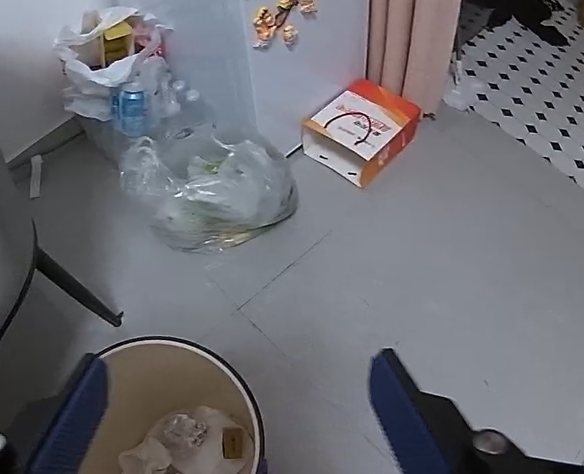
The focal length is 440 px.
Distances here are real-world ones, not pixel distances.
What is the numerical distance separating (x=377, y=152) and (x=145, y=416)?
0.789 m

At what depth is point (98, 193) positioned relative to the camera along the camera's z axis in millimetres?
1139

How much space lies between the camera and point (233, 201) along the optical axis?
0.884 meters

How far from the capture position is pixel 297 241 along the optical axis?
1.035 meters

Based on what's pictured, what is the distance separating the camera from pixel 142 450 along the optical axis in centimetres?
58.6

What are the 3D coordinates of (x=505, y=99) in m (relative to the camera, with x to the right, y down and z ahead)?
(0.747, -0.467, 1.340)

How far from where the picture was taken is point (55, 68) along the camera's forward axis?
3.503 feet

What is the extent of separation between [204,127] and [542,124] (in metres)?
1.092

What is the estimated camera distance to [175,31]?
0.945 m

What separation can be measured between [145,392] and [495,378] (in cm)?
70.2

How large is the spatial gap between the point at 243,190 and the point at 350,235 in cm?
30.1

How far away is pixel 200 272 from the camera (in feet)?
3.267

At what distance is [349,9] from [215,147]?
48.4cm

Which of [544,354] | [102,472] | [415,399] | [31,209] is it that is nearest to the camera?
[415,399]

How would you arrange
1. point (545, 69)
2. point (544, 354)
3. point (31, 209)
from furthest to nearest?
point (545, 69)
point (31, 209)
point (544, 354)

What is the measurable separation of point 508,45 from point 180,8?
137.4 cm

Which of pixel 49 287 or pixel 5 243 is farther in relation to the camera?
pixel 49 287

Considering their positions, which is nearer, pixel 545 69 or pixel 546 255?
pixel 546 255

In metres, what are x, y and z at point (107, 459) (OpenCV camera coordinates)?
(-0.247, 0.312, 0.516)

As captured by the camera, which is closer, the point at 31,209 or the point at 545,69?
the point at 31,209

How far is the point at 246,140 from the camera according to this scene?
2.724 feet

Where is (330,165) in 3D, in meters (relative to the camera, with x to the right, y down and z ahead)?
(0.104, -0.190, 1.157)

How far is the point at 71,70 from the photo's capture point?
0.838 meters
